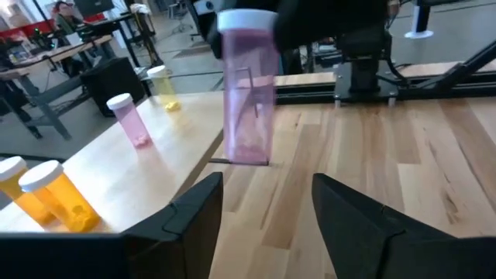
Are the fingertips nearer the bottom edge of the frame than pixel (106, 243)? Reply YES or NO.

NO

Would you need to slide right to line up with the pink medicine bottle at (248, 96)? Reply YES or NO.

NO

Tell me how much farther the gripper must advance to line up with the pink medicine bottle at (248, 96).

25mm

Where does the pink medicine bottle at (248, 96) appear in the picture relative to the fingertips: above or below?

above

